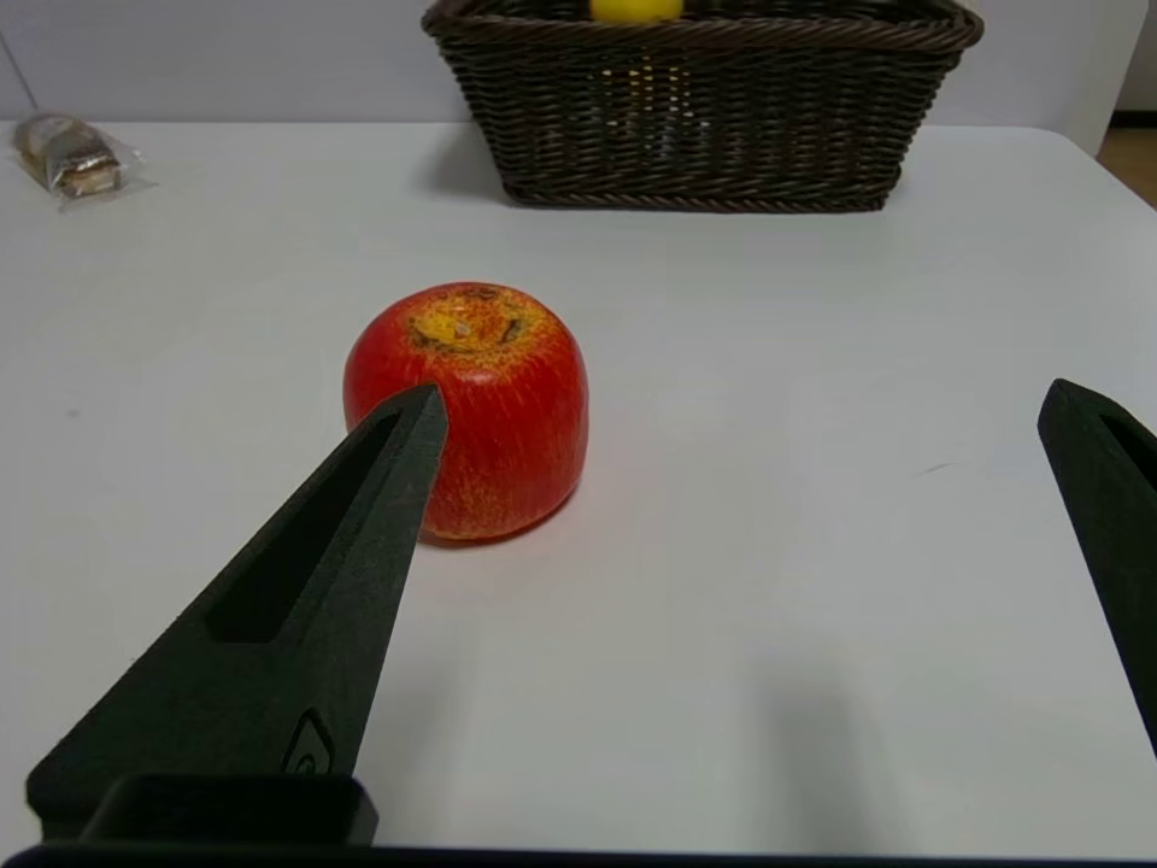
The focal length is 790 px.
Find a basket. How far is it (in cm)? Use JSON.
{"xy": [703, 110], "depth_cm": 44.1}
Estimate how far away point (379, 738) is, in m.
0.212
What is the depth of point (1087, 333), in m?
0.389
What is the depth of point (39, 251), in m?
0.432
